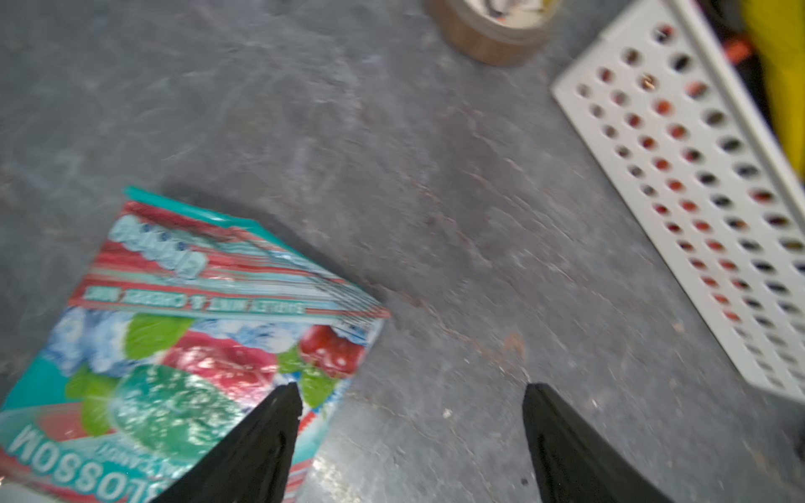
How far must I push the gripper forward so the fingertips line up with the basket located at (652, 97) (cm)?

9.8 cm along the approach axis.

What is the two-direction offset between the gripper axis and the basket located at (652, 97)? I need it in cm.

Go 12.7 cm to the right and 8.6 cm up.

